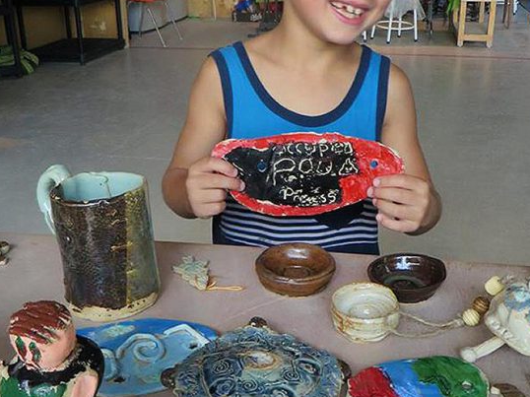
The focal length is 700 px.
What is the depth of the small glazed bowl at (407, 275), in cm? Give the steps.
Opposite edges: (367, 276), (446, 276)
Real size ≈ 11.2 cm
Size in pixels = 446 - 367 = 79 px
Distance = focal length · real size / size in pixels = 700 · 11.2 / 79 = 99.2 cm
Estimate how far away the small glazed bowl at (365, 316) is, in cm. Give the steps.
Opposite edges: (330, 312), (400, 312)
Real size ≈ 8.5 cm
Size in pixels = 400 - 330 = 70 px
Distance = focal length · real size / size in pixels = 700 · 8.5 / 70 = 85.0 cm
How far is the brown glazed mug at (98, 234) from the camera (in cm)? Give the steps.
Opposite edges: (98, 172), (98, 321)
Real size ≈ 18.6 cm
Size in pixels = 321 - 172 = 149 px
Distance = focal length · real size / size in pixels = 700 · 18.6 / 149 = 87.4 cm
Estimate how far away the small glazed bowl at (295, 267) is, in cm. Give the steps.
Opposite edges: (255, 269), (335, 269)
Real size ≈ 11.1 cm
Size in pixels = 335 - 255 = 80 px
Distance = focal length · real size / size in pixels = 700 · 11.1 / 80 = 97.1 cm
